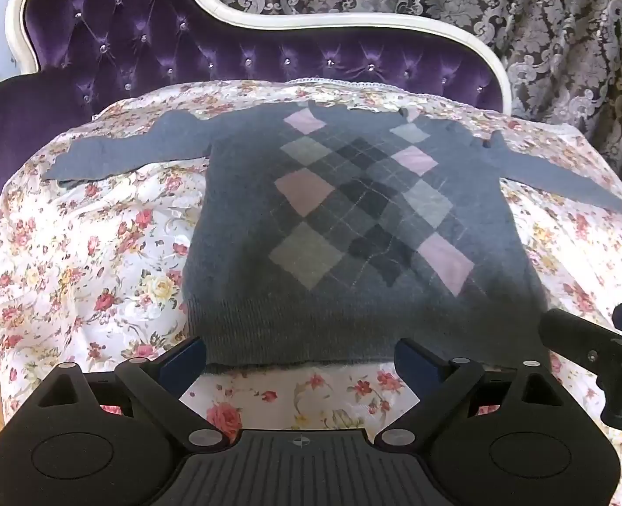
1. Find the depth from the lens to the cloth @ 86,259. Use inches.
It's about 11.8 inches away.
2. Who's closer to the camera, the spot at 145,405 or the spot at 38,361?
The spot at 145,405 is nearer the lens.
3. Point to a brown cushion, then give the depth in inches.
No brown cushion in view, so I can't say.
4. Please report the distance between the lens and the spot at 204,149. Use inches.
15.4 inches.
